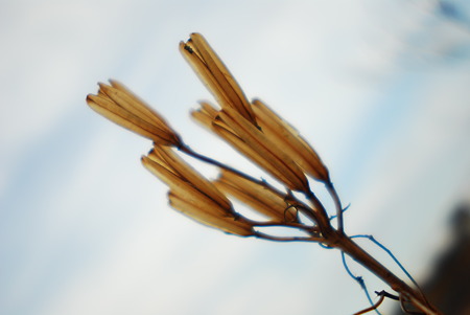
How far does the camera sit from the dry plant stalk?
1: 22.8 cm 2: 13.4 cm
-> 1: 22.8 cm
